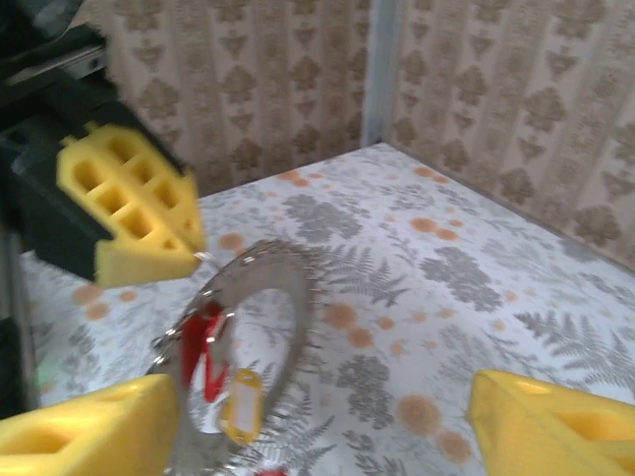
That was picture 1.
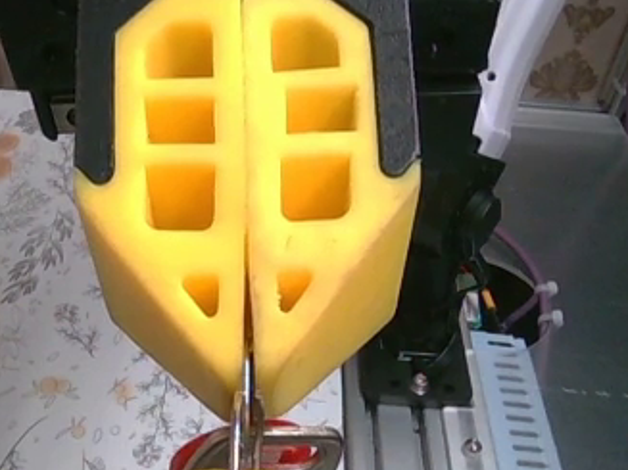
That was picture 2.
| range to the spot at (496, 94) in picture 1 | 67.3 cm. |
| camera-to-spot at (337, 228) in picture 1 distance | 63.4 cm. |
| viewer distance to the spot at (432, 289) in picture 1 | 52.7 cm. |
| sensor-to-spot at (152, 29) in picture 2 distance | 11.4 cm. |
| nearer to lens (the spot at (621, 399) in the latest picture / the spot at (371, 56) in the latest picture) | The spot at (371, 56) in the latest picture. |
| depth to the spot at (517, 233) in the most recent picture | 64.9 cm. |
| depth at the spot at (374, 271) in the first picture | 55.2 cm. |
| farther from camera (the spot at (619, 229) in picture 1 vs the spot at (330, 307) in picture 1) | The spot at (619, 229) in picture 1. |
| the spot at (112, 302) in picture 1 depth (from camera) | 50.7 cm. |
